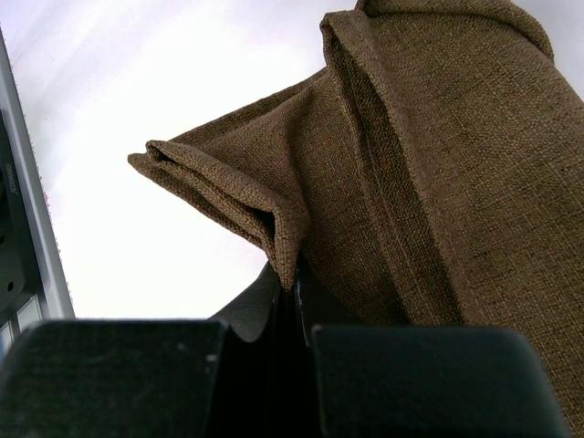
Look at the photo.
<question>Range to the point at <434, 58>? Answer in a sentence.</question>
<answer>It's roughly 13.7 centimetres from the lens.</answer>
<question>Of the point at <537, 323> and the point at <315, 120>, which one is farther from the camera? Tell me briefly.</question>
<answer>the point at <315, 120></answer>
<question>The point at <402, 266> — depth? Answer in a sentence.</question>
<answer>That's 12.3 centimetres.</answer>
